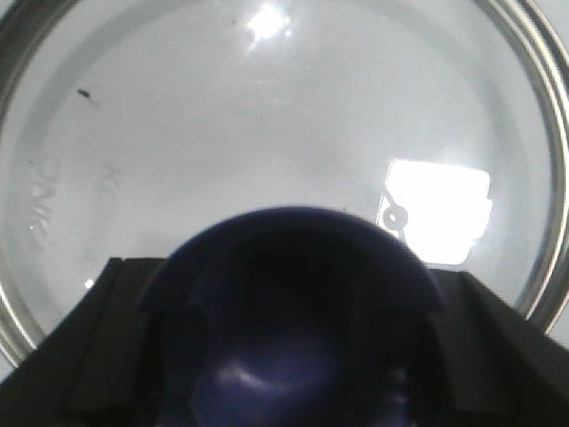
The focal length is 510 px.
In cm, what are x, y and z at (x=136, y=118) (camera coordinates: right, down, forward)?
(-3.9, -2.5, 13.6)

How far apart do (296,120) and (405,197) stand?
0.04m

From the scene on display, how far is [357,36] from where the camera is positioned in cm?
13.0

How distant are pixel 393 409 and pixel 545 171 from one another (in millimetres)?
88

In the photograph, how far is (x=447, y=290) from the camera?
10.1 cm

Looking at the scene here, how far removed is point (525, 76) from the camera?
0.445 ft

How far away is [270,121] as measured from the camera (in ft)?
0.45

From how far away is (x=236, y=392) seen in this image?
0.10 m

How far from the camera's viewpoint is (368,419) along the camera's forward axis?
100mm

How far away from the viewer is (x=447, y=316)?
9.5cm

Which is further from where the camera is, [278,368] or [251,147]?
[251,147]

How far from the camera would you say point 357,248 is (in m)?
0.09

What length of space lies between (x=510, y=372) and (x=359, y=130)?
7.7cm

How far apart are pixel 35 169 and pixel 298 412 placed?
3.72 inches

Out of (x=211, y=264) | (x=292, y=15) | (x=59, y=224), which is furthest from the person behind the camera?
(x=59, y=224)

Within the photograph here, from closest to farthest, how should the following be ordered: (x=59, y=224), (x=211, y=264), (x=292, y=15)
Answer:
(x=211, y=264) < (x=292, y=15) < (x=59, y=224)

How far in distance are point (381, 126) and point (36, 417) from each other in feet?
0.35

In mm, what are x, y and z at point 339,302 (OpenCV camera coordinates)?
(11, 17, 99)

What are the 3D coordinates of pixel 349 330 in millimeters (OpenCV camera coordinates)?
(13, 22, 100)

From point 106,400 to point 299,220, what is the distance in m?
0.04

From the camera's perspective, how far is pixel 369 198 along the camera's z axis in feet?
0.49

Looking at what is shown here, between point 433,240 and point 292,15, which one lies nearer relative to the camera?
point 292,15

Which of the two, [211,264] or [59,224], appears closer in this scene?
[211,264]
